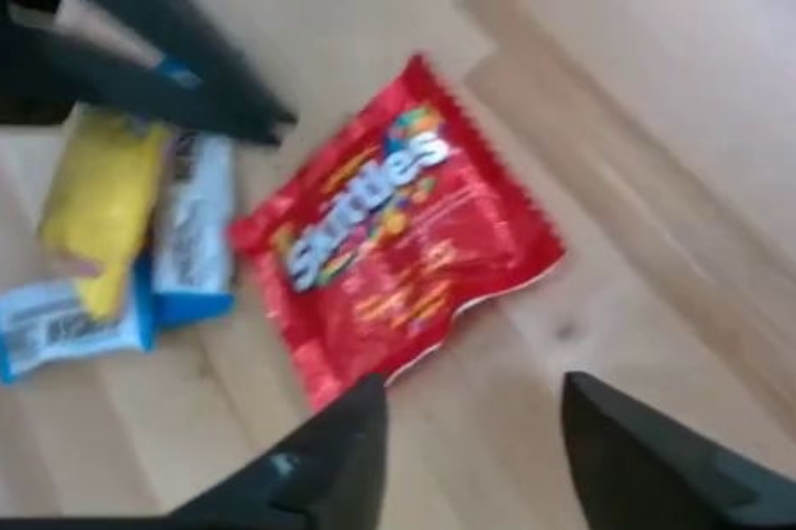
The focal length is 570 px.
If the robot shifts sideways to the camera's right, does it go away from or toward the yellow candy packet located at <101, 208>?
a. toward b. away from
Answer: b
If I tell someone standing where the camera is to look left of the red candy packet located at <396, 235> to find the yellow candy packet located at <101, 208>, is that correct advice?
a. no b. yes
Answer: b
